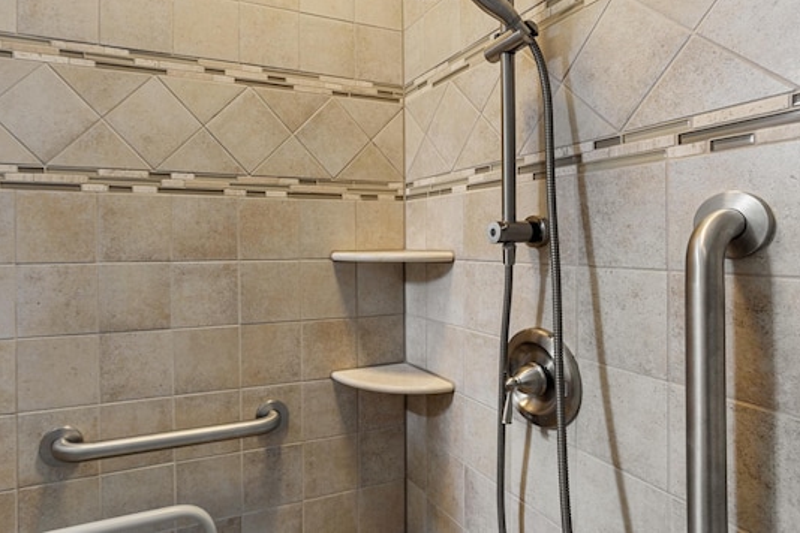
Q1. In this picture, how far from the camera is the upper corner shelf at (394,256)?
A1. 1214 mm.

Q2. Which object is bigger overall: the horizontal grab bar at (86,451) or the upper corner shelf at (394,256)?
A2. The horizontal grab bar.

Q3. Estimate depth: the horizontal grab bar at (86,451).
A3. 1101 mm.

